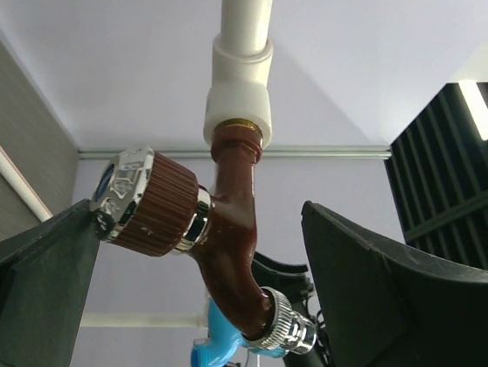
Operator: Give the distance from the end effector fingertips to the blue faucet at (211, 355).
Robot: 15.9 cm
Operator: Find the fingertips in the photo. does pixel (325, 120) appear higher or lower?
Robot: higher
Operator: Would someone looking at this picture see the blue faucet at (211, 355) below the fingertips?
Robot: yes
